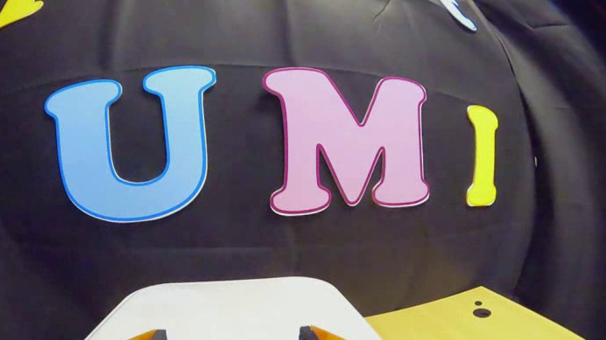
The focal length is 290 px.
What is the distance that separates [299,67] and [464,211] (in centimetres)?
55.6

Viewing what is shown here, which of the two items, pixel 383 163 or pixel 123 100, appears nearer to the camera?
pixel 123 100

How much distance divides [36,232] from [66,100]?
12.52 inches

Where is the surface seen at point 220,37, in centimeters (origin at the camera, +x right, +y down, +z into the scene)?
(-13.2, -29.1, 45.8)

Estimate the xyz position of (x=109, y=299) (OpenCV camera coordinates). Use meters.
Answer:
(-0.402, 0.303, 0.424)

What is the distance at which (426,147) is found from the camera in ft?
1.94

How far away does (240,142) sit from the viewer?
18.95 inches

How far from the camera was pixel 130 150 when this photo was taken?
420 millimetres

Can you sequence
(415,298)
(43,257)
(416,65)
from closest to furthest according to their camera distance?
1. (43,257)
2. (416,65)
3. (415,298)

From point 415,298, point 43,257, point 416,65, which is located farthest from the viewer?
point 415,298

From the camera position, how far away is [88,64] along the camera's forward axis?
0.38 m

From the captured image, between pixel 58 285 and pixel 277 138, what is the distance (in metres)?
0.59

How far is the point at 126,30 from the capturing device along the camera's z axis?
1.317 ft

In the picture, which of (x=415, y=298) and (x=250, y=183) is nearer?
(x=250, y=183)

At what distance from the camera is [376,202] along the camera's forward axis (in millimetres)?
565

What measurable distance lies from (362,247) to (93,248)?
557 mm

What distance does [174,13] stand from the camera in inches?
16.88

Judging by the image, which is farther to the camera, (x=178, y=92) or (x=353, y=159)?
(x=353, y=159)

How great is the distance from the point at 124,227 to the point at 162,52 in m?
0.38

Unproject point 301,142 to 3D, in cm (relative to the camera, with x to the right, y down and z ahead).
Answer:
(-0.1, -5.8, 51.0)

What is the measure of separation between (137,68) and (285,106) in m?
0.28

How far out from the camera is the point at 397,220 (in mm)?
586

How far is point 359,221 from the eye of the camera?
560 millimetres
